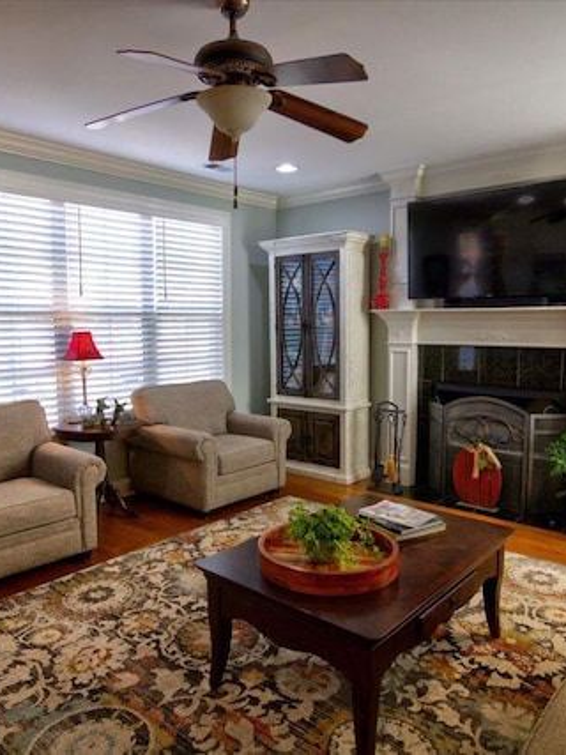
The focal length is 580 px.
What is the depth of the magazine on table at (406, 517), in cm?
253.3
